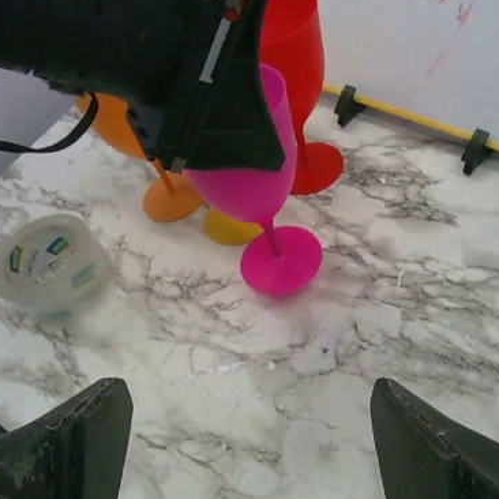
Q: To reach the marble, does the tape roll need to go left or right, judging by the image?
1) left 2) right
A: 2
Q: Check this for me: is the tape roll wider than 0.08 m?
1) No 2) Yes
A: 2
